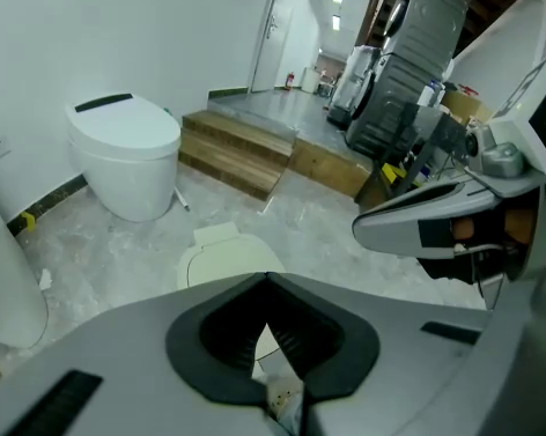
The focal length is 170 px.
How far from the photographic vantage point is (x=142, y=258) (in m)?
0.694

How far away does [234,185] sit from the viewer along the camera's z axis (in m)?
1.163

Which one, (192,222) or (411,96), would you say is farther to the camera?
(411,96)

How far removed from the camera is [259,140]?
1334 mm

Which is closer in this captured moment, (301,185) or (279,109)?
(301,185)

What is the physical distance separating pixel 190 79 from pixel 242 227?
1.347 metres

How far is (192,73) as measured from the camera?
3.609ft

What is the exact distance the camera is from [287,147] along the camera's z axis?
1382mm

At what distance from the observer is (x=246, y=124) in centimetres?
151.4

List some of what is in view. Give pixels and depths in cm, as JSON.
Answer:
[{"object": "white toilet", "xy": [124, 154], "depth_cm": 45.8}]

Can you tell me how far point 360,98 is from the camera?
1.293 meters

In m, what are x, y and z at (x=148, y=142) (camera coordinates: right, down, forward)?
(-0.436, -0.251, 0.493)

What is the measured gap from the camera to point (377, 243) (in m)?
0.116

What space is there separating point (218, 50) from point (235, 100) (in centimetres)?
61.9

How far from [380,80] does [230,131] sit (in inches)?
52.63

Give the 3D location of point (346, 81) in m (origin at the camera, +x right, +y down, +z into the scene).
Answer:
(1.005, -1.757, 1.801)

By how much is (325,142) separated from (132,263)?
1.617 metres

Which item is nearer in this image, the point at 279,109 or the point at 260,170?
the point at 260,170
